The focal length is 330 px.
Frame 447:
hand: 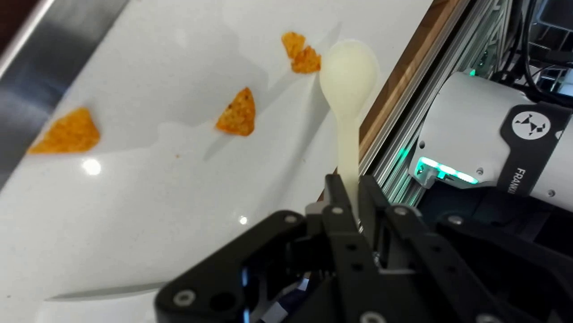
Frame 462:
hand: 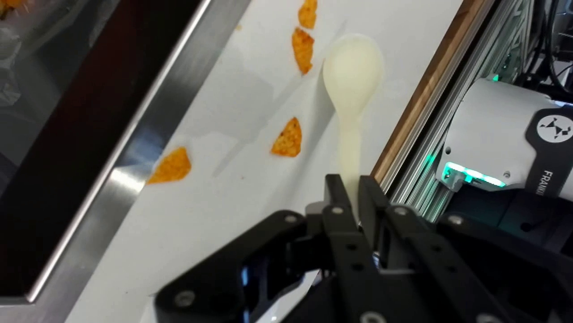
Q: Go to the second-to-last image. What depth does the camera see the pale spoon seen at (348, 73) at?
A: Approximately 19.4 centimeters.
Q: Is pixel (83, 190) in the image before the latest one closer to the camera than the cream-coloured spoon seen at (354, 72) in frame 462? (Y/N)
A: Y.
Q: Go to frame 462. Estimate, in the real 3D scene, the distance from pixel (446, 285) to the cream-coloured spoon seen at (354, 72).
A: Approximately 14.0 centimeters.
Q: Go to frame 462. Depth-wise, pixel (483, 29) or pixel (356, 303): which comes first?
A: Pixel (356, 303).
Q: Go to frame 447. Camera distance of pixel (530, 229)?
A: Approximately 50.7 centimeters.
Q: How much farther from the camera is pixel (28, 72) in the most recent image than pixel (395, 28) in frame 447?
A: 4.7 centimeters.
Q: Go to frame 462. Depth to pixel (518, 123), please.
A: Approximately 41.5 centimeters.
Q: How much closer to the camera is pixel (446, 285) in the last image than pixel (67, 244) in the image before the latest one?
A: 4.8 centimeters.
